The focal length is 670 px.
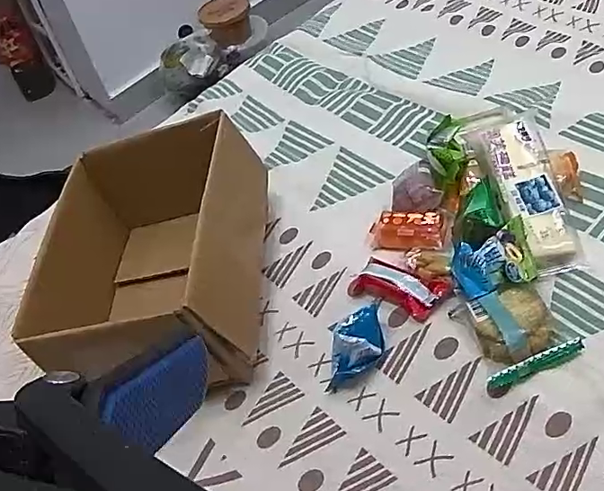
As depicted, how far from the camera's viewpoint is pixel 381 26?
738 millimetres

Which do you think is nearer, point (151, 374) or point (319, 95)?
point (151, 374)

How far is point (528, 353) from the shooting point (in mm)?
388

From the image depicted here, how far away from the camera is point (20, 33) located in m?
1.786

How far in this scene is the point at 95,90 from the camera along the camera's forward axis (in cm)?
168.8

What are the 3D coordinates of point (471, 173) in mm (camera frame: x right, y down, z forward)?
(128, -54, 495)

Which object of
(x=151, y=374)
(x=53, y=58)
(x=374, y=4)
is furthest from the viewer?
(x=53, y=58)

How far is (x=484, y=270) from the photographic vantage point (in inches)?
16.52

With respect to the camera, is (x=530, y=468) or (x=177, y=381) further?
(x=530, y=468)

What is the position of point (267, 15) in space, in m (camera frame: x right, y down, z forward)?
(-0.108, -0.629, 1.787)

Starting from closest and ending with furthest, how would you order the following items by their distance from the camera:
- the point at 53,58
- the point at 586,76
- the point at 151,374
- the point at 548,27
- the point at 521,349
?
the point at 151,374, the point at 521,349, the point at 586,76, the point at 548,27, the point at 53,58

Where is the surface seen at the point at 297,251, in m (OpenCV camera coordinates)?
(-0.003, 0.005, 0.538)

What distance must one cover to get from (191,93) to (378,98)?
40.62 inches

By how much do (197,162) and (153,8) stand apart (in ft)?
3.922

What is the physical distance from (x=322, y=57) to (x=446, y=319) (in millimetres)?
399

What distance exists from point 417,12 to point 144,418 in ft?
2.329

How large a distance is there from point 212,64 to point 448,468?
1342mm

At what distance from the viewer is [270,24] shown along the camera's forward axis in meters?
1.799

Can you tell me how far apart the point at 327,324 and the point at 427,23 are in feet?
1.315

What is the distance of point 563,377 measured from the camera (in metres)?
0.377

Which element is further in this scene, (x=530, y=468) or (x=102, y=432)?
(x=530, y=468)

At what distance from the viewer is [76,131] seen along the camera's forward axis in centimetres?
172.9

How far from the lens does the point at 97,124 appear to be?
67.53 inches
